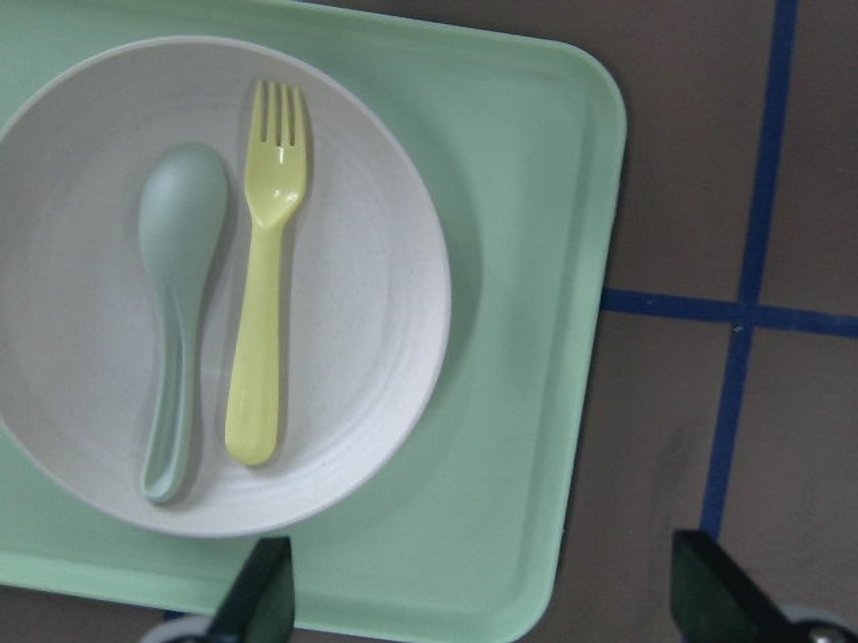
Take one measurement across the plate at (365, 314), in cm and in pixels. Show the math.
Real span ~ 19.0 cm
Edge pixels: (225, 39), (225, 535)
Apparent span = 535 - 39 = 496 px
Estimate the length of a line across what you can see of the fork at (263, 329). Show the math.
Real span ~ 14.9 cm
Edge pixels: (253, 464), (283, 85)
Apparent span = sqrt((283 - 253)**2 + (464 - 85)**2) = 380 px
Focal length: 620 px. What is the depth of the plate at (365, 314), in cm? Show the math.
Depth = focal length * real span / apparent span = 620 * 19.0 / 496 = 23.8 cm
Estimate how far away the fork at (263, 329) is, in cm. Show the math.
Depth = focal length * real span / apparent span = 620 * 14.9 / 380 = 24.3 cm
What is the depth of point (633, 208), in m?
0.26
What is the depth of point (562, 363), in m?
0.26
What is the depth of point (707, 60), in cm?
25.3
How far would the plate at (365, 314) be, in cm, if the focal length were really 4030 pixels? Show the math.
Depth = focal length * real span / apparent span = 4030 * 19.0 / 496 = 154.4 cm
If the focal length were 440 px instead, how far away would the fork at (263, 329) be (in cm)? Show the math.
Depth = focal length * real span / apparent span = 440 * 14.9 / 380 = 17.3 cm
